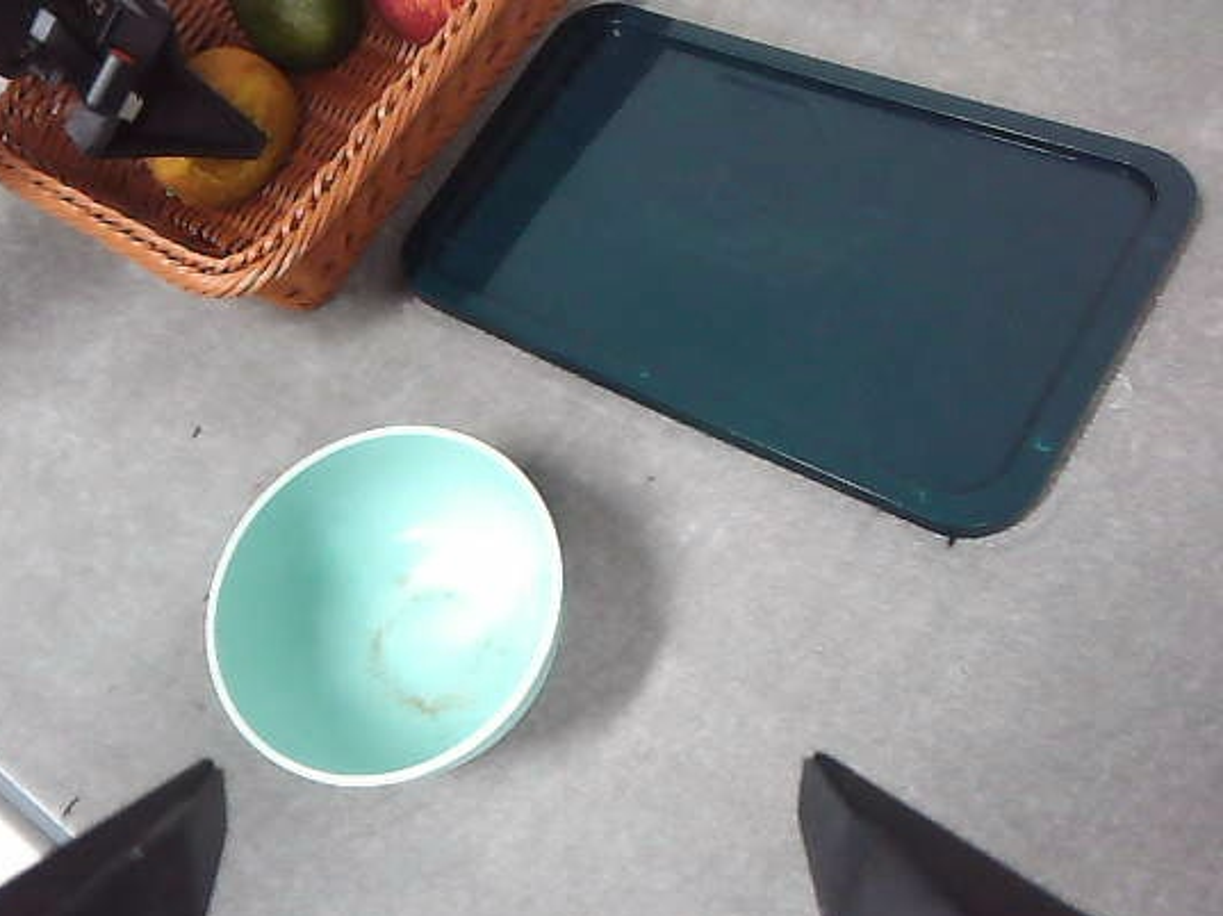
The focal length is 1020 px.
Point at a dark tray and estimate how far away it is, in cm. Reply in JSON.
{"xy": [882, 283], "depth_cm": 37.9}
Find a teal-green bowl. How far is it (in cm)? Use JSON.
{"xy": [390, 586], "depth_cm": 38.2}
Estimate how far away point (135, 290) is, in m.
0.48
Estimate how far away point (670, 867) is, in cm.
32.6
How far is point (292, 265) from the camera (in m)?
0.39
